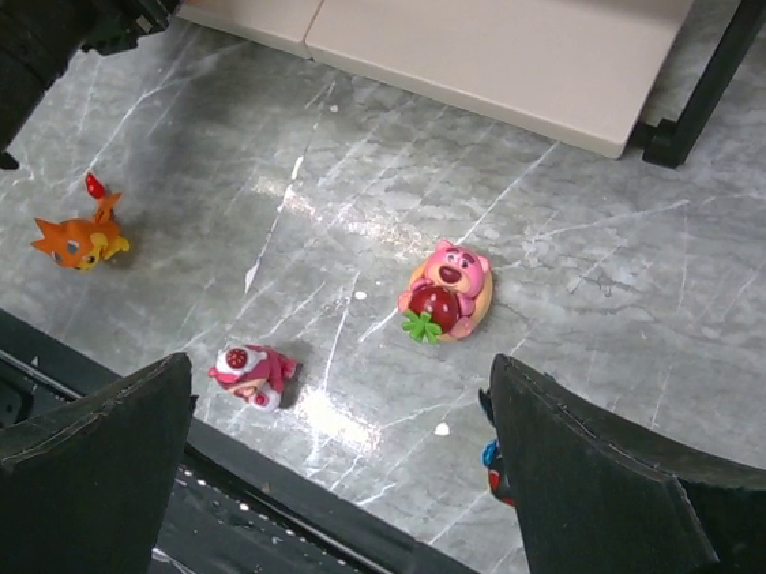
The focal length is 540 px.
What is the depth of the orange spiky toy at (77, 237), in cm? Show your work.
Actual size ≈ 6.0 cm
Edge pixels: (53, 259), (115, 205)
Apparent size = √((115 - 53)² + (259 - 205)²) = 82 px
Distance from the camera = focal length × actual size / apparent size = 540 × 6.0 / 82 = 39.5 cm
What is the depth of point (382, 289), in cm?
37.4
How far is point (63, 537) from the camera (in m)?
0.086
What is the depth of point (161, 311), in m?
0.423
